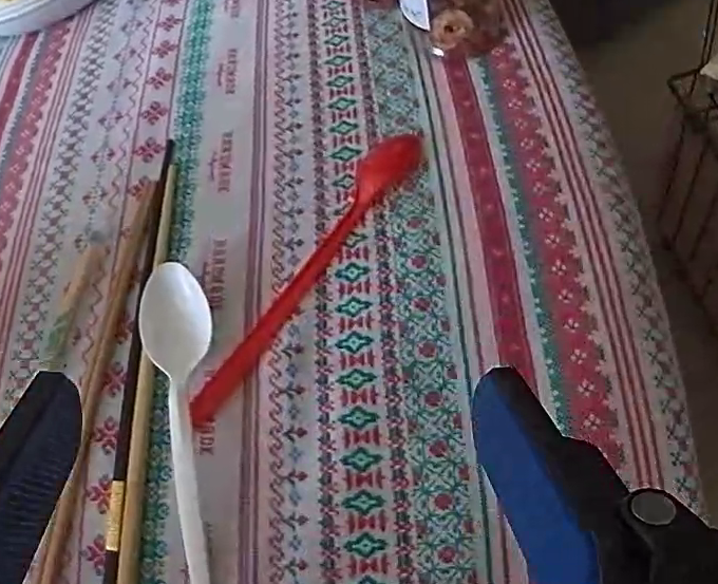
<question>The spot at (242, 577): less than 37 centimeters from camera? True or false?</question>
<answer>true</answer>
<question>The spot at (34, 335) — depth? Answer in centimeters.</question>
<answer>roughly 30.9 centimeters</answer>
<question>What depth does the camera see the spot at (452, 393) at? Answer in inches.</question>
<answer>roughly 10.5 inches</answer>
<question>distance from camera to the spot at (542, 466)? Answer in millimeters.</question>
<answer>roughly 92 millimeters</answer>
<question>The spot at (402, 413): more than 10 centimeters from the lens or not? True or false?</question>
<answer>true</answer>
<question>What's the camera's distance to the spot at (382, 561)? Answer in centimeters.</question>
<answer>roughly 23.8 centimeters</answer>
